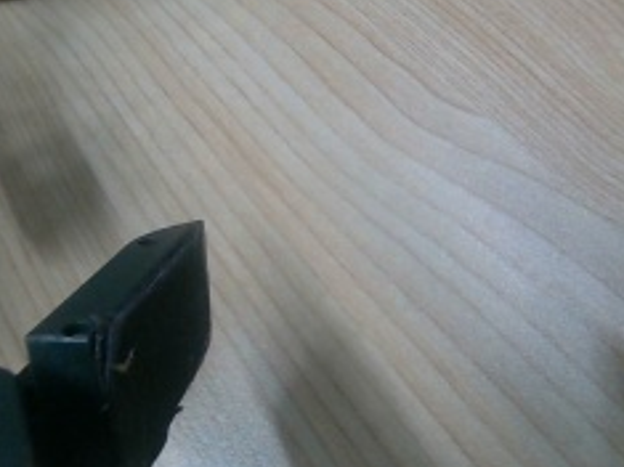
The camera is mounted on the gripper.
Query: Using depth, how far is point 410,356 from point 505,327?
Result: ~20 millimetres
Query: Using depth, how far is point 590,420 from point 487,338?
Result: ~24 millimetres
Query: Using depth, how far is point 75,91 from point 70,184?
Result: ~37 millimetres
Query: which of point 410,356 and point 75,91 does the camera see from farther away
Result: point 75,91
